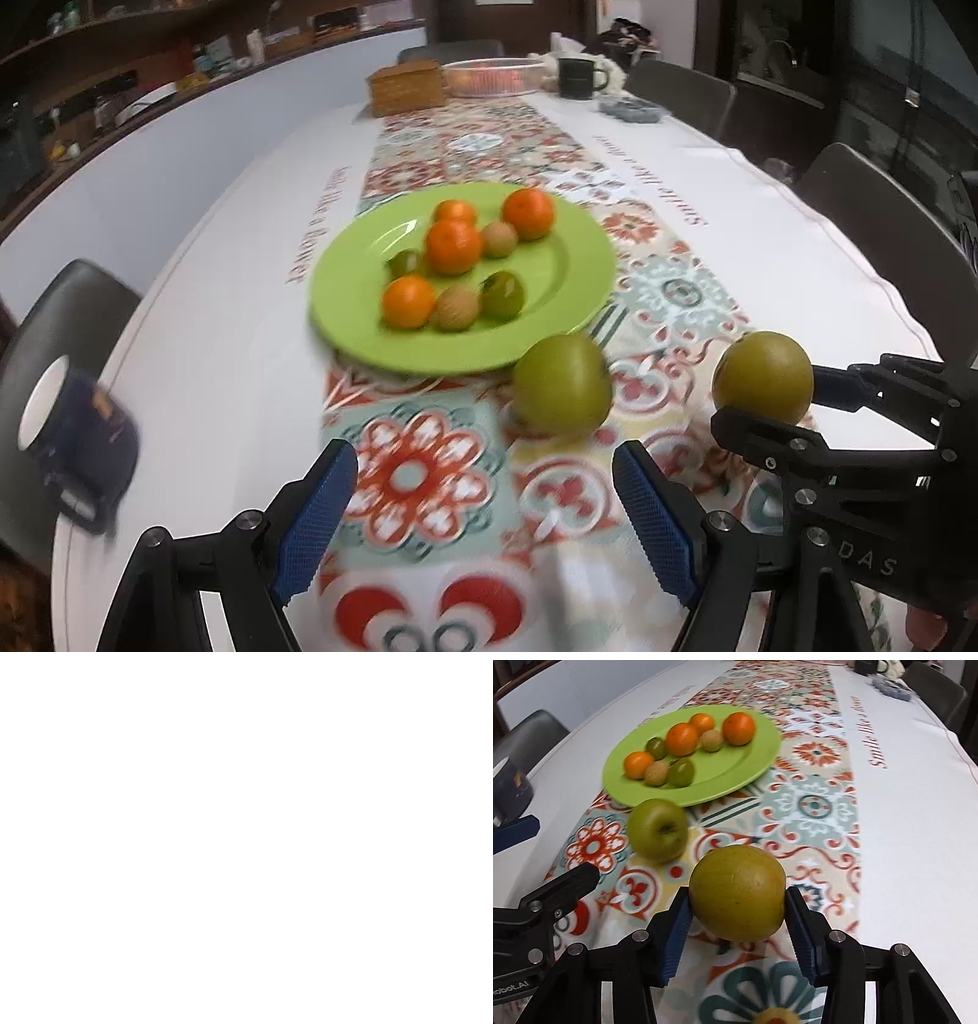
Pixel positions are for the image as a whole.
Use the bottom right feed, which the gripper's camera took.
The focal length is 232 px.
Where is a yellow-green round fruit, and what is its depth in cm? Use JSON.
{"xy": [739, 892], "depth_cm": 9.3}
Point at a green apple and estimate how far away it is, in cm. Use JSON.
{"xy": [658, 831], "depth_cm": 15.8}
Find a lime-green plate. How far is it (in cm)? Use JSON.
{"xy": [735, 770], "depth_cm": 22.9}
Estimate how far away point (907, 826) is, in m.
0.187
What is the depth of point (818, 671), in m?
0.537
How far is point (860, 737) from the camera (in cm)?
28.8
